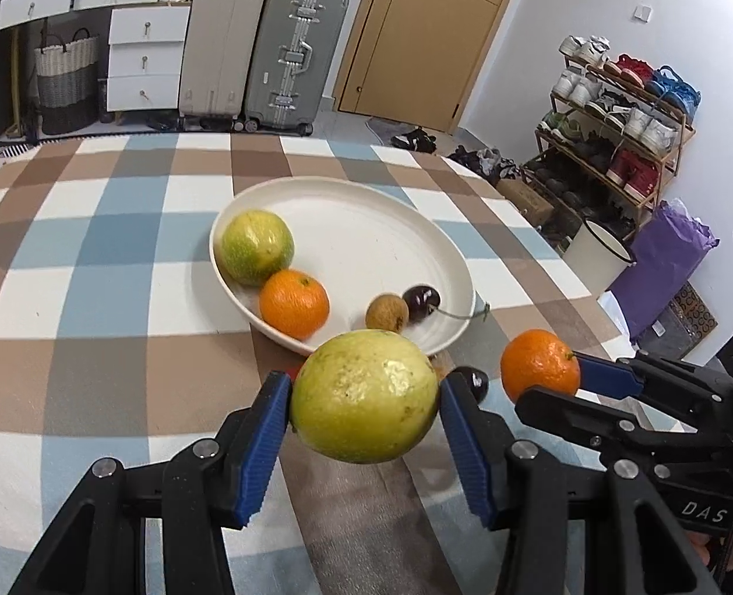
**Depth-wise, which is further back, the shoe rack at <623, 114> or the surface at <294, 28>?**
surface at <294, 28>

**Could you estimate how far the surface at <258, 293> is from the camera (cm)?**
26.9

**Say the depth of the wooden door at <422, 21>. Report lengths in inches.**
82.7

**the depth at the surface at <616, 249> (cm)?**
130.3

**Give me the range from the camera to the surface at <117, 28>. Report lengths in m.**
1.145

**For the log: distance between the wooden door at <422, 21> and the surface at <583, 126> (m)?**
1.499

